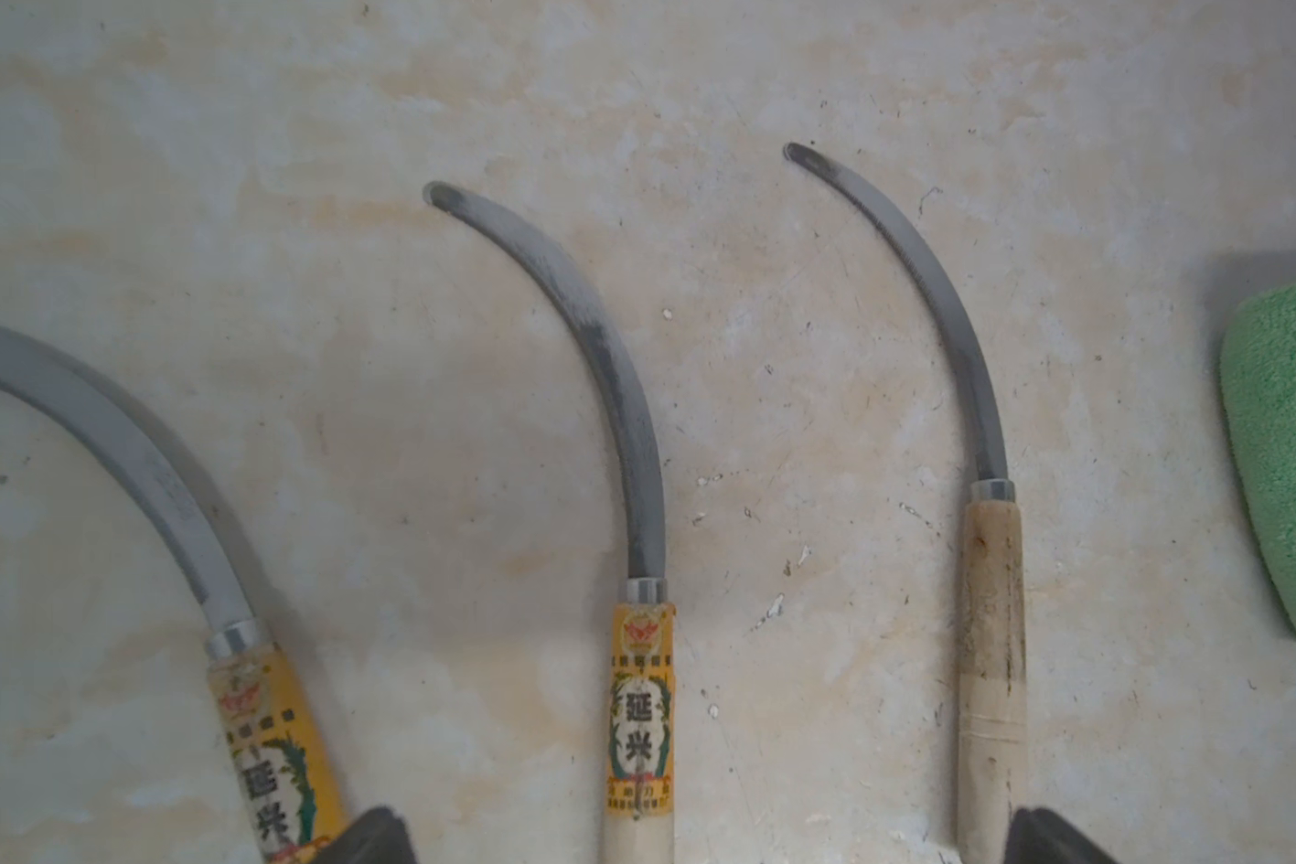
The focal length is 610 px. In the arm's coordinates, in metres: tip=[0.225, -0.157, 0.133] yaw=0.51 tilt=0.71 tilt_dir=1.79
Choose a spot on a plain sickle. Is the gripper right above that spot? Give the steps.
Plain sickle: pixel (989, 662)
Where the gripper would land: (611, 718)
Error right in the picture ≈ 0.137 m
Error up in the picture ≈ 0.013 m
Picture right, in the arm's axes = (cos(yaw), sin(yaw)) = (cos(0.51), sin(0.51)) = (0.873, 0.488)
Picture up, in the arm's axes = (-sin(yaw), cos(yaw)) = (-0.488, 0.873)
Move = error right · picture right + error up · picture up = 0.137 · (0.873, 0.488) + 0.013 · (-0.488, 0.873) = (0.113, 0.078) m
Goal = tip + move = (0.225, -0.157) + (0.113, 0.078) = (0.338, -0.079) m
Length of the move = √(0.113² + 0.078²) = 0.137 m
Lined up (within 0.02 m)? 0.137 ≥ 0.02, so no
